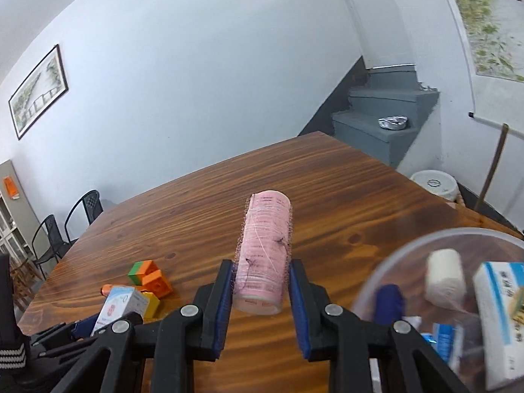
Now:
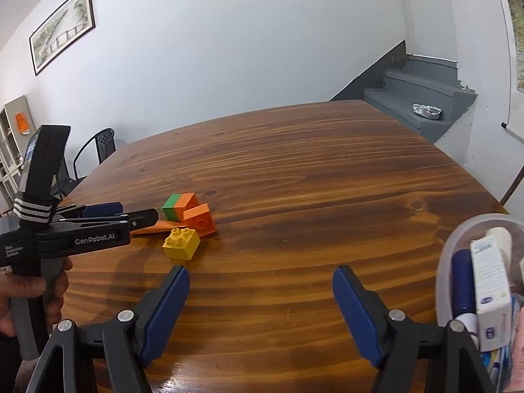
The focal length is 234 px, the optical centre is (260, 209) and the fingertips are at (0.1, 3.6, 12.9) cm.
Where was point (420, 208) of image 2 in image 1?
[357, 243]
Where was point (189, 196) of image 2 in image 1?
[148, 264]
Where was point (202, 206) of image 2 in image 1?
[157, 271]
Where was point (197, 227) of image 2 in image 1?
[154, 290]
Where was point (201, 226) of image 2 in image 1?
[157, 289]
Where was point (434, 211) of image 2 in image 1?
[373, 242]
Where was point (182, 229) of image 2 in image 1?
[143, 293]
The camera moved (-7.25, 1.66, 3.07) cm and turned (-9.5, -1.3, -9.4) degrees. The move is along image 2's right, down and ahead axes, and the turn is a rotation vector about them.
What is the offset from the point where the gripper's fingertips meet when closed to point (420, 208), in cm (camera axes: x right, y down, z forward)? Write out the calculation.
Match in image 1: (357, 243)
Lens distortion: too large to triangulate
Estimated depth ≈ 23.7 cm
Right of the camera ≈ 19.6 cm
Down from the camera ≈ 0.0 cm
Offset = (right, down, depth) - fingertips = (19.6, 0.0, 23.7) - (0.1, 3.6, 12.9) = (19.5, -3.6, 10.8) cm
Between the fingers? no
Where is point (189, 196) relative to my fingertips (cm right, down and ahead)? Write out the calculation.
Match in image 1: (148, 264)
Lens distortion: too large to triangulate
Estimated depth ≈ 29.3 cm
Right of the camera ≈ -9.2 cm
Down from the camera ≈ -1.6 cm
Offset = (right, down, depth) - fingertips = (-9.2, -1.6, 29.3) - (0.1, 3.6, 12.9) = (-9.3, -5.2, 16.4) cm
Between the fingers? no
